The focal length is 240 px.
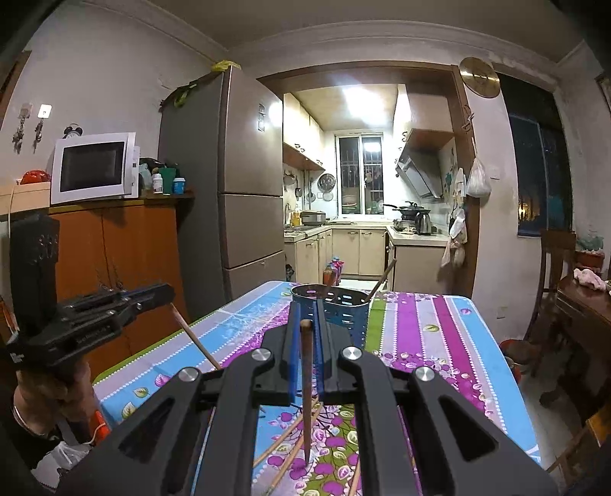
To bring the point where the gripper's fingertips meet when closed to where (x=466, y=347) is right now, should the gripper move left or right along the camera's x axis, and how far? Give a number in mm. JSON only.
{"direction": "right", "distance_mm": 360}

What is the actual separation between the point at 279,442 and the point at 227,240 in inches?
36.10

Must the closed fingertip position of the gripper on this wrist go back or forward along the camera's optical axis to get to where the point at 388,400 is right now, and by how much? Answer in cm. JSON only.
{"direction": "back", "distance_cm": 7.6}

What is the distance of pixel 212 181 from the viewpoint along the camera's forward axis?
3.337 feet

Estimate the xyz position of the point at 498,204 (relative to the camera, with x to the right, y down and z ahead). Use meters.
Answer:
(1.294, -0.326, 1.170)

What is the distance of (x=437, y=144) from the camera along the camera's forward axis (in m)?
1.769

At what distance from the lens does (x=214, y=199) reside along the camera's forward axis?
1026 mm

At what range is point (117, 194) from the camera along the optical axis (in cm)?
61.8

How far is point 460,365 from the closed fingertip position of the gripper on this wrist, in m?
0.429

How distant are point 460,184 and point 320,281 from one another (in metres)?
1.903

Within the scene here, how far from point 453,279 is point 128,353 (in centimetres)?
214.3

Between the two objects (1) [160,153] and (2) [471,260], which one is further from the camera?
(2) [471,260]

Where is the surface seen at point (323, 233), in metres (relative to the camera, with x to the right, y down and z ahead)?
(0.202, -0.228, 2.847)

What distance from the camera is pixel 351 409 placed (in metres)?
0.302

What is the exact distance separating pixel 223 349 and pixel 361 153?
12.130 ft

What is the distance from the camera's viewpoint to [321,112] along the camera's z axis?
274.3 cm

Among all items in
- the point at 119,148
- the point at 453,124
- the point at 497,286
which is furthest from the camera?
the point at 453,124

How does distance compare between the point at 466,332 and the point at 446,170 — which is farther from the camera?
the point at 446,170

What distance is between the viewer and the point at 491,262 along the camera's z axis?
1.246 meters

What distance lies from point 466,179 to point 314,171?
2.686m

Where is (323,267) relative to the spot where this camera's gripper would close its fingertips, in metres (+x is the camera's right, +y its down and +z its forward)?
(0.203, 0.146, 2.754)

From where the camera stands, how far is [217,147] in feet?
3.207

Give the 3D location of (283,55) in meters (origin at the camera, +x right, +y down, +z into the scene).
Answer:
(-0.187, -1.596, 1.397)

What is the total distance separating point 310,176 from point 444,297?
331.4 centimetres

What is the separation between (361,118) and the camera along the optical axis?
289.6 centimetres

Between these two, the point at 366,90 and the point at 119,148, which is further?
the point at 366,90

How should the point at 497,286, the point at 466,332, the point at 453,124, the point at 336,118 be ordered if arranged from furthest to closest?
the point at 336,118, the point at 453,124, the point at 497,286, the point at 466,332
